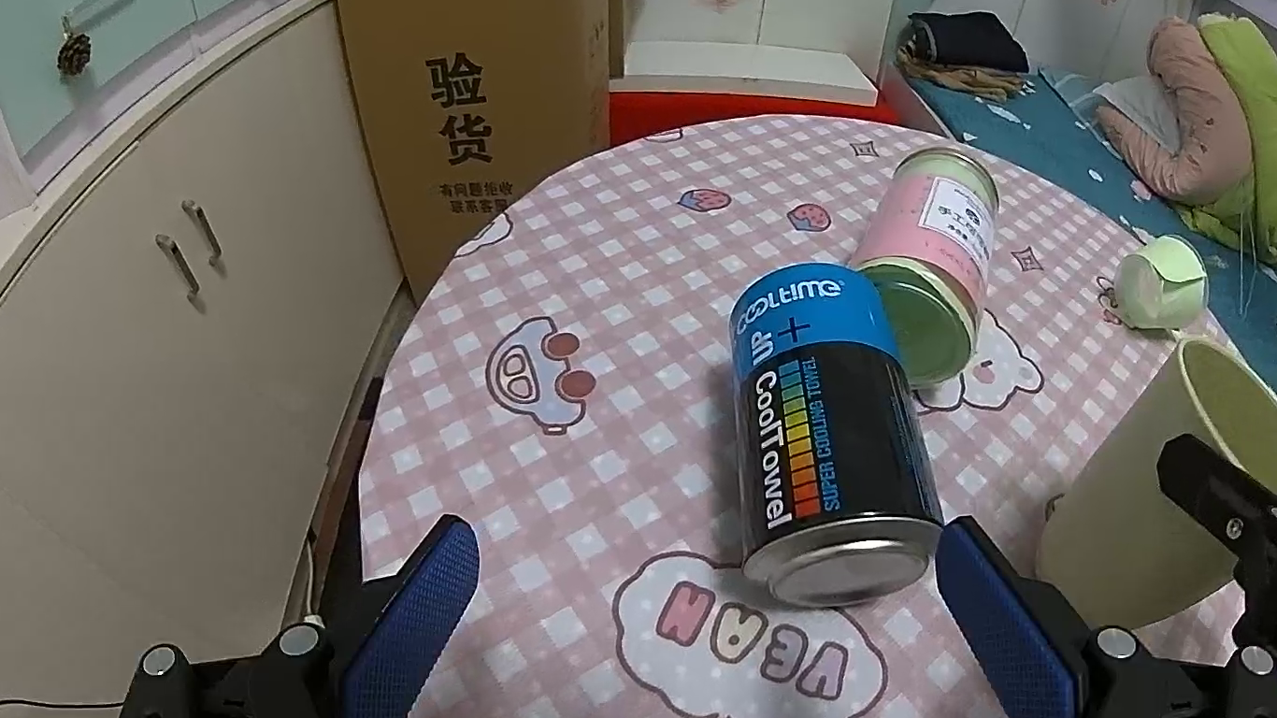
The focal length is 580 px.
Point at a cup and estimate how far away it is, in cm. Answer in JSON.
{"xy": [1121, 552], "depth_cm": 14.1}
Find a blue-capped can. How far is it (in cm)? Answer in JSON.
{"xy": [840, 514], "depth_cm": 14.9}
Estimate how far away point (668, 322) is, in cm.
28.3
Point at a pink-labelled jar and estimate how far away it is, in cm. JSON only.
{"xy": [928, 240], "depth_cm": 23.0}
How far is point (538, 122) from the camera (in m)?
0.934
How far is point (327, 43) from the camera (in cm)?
72.9
